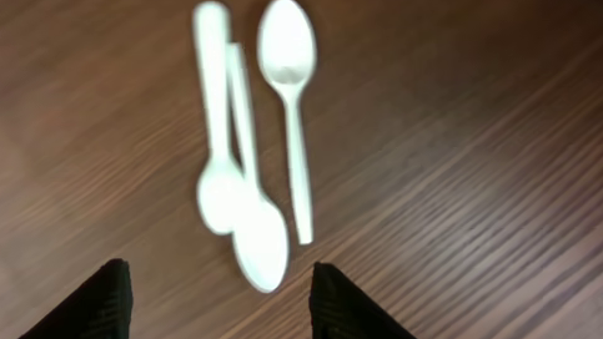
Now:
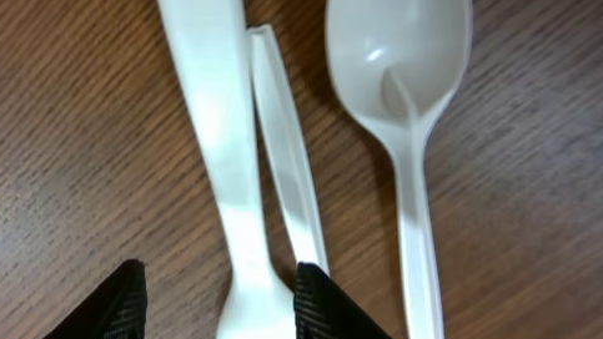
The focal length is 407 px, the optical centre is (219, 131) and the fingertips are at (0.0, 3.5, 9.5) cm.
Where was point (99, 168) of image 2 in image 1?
[154, 98]
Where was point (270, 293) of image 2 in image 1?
[228, 162]
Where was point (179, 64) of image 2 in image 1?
[199, 57]
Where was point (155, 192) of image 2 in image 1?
[179, 110]
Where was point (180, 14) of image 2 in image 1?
[202, 37]
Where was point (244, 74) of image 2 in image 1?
[226, 62]
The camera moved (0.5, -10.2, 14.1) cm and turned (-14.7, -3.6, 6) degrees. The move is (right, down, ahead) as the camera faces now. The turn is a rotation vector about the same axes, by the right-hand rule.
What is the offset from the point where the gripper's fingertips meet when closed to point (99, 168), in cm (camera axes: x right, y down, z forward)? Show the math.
In image 1: (154, 98)
Lens distortion: small
With the camera's turn undone = (154, 98) rotated by (14.7, 3.6, -6) degrees = (168, -5)
Disparity in y = -5 − 168 = -173 px
Pixels from centre = -5 − 131 = -136 px
Depth = (focal length × move down − pixels from centre × move ahead) ÷ disparity = (407 × (-10.2) − (-136) × 14.1) ÷ (-173) = (-4151.4 − (-1917.6)) ÷ (-173) = -2233.8 ÷ (-173) = 12.9 cm
Right of the camera = (x − centre x) × depth ÷ focal length = (99 − 219) × 12.9 ÷ 407 = -3.8 cm
Down from the camera = (y − centre y) × depth ÷ focal length = (168 − 131) × 12.9 ÷ 407 = 1.2 cm
From the fingertips = (right, down, depth) − fingertips = (-3.8, 1.2, 12.9) − (0.0, 3.5, 9.5) = (-3.8, -2.3, 3.4) cm
Would closing now pinch that exact spot? no
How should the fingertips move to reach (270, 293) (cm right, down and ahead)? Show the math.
In image 1: (228, 162)
Lens distortion: small
With the camera's turn undone = (228, 162) rotated by (14.7, 3.6, -6) degrees = (252, 54)
Disparity in y = 54 − 293 = -239 px
Pixels from centre = 54 − 131 = -77 px
Depth = (focal length × move down − pixels from centre × move ahead) ÷ disparity = (407 × (-10.2) − (-77) × 14.1) ÷ (-239) = (-4151.4 − (-1085.7)) ÷ (-239) = -3065.7 ÷ (-239) = 12.8 cm
Right of the camera = (x − centre x) × depth ÷ focal length = (270 − 219) × 12.8 ÷ 407 = 1.6 cm
Down from the camera = (y − centre y) × depth ÷ focal length = (293 − 131) × 12.8 ÷ 407 = 5.1 cm
From the fingertips = (right, down, depth) − fingertips = (1.6, 5.1, 12.8) − (0.0, 3.5, 9.5) = (1.6, 1.6, 3.3) cm
Would closing now pinch that exact spot? no
